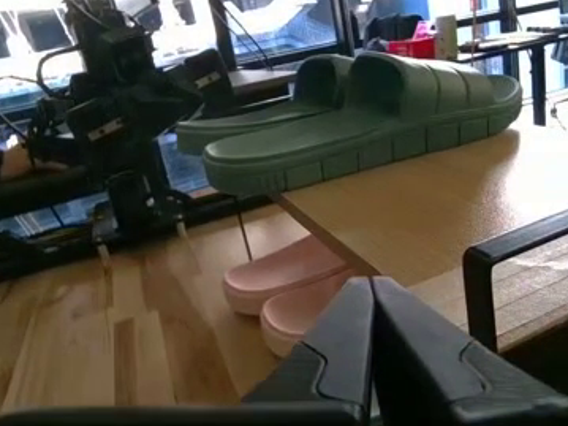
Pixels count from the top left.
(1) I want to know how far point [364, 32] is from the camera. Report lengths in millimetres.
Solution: The camera is 3807 millimetres from point [364, 32].
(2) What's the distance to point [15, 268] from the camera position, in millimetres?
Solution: Roughly 718 millimetres from the viewpoint.
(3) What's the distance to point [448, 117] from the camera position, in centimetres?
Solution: Maybe 34.7 centimetres.
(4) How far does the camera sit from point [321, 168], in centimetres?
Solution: Its depth is about 33.0 centimetres.
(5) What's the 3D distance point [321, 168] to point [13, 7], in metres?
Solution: Looks like 2.846 metres.
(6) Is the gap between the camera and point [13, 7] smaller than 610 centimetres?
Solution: Yep
